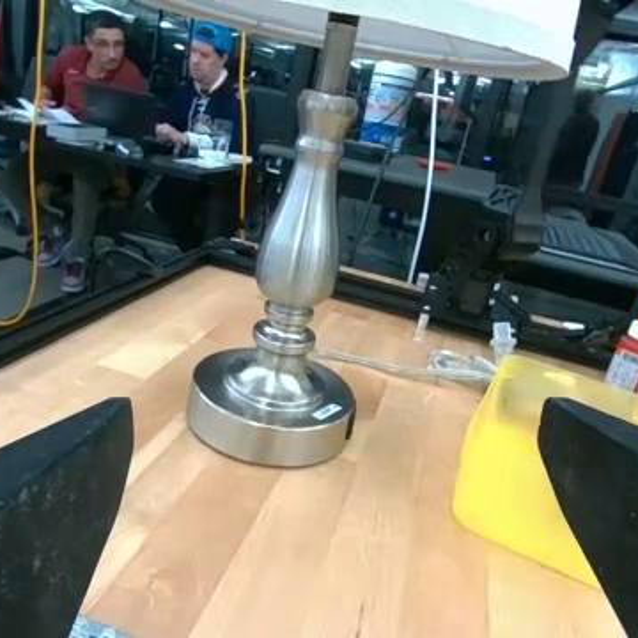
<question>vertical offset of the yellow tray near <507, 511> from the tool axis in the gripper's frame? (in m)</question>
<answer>Down: 0.179 m.</answer>
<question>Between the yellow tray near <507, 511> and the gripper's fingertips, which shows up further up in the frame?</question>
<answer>The gripper's fingertips.</answer>
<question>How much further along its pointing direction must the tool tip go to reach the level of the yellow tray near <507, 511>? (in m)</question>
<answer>Approx. 0.204 m.</answer>
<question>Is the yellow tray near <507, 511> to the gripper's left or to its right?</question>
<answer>Right.</answer>
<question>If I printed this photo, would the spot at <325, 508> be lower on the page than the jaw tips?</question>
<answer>Yes.</answer>
